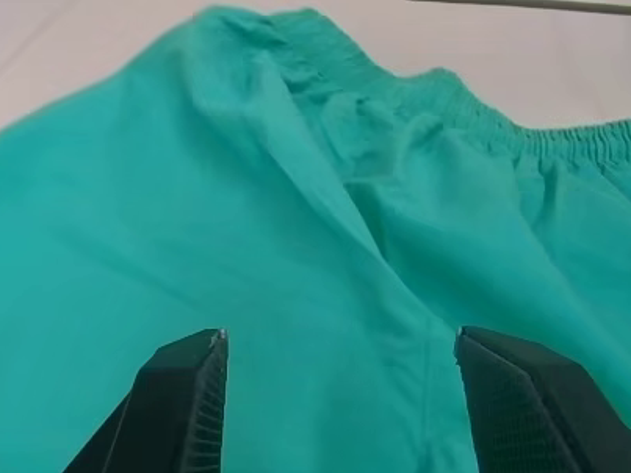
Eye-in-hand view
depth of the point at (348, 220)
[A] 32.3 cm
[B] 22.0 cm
[B]
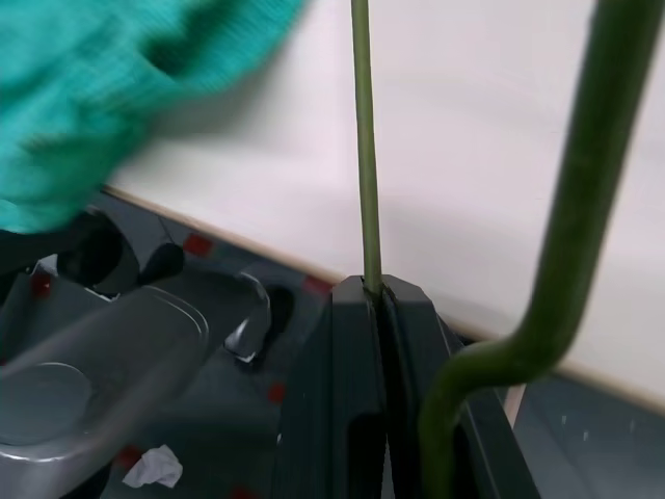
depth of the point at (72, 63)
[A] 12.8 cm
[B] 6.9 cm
[A]
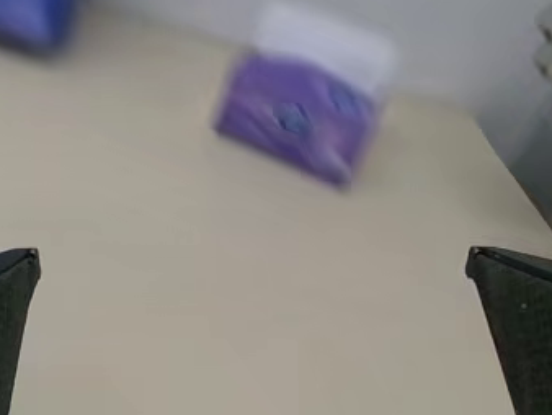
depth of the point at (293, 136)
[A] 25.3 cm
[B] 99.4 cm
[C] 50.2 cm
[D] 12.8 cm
[C]
